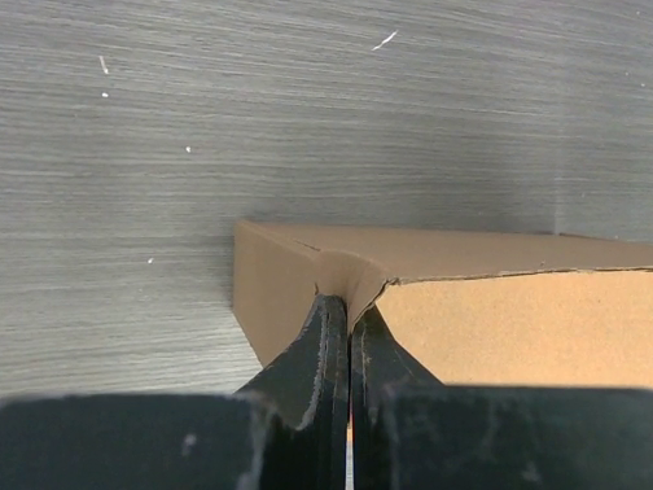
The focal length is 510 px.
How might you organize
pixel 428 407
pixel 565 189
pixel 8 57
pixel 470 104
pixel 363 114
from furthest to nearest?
1. pixel 565 189
2. pixel 470 104
3. pixel 363 114
4. pixel 8 57
5. pixel 428 407

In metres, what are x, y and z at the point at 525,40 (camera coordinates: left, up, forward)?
(-0.160, 0.165, 0.399)

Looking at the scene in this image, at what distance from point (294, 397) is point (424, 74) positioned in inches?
13.35

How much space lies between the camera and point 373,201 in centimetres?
36.2

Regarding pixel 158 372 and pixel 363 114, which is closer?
pixel 158 372

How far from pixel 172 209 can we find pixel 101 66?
92 mm

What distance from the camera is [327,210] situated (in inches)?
13.87

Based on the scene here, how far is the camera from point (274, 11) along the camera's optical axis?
337 millimetres

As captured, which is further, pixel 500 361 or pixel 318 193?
pixel 318 193

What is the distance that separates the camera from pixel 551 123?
0.408 meters

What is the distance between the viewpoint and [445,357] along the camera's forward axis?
16.7cm

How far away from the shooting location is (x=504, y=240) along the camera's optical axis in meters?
0.316

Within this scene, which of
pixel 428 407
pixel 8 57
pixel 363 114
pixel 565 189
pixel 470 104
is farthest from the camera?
pixel 565 189

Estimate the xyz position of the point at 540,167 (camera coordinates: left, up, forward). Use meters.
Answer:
(-0.176, 0.063, 0.406)

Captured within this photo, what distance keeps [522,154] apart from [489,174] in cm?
3.7

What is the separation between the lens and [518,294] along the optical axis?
0.563 feet

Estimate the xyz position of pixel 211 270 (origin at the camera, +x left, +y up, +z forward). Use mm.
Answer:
(73, -16, 330)

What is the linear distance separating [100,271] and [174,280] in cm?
4.2

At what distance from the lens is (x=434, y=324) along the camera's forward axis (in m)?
0.163

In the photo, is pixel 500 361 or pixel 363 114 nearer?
pixel 500 361

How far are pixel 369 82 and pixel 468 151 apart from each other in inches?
3.66

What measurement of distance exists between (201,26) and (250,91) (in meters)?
0.049

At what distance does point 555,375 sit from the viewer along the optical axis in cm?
18.3
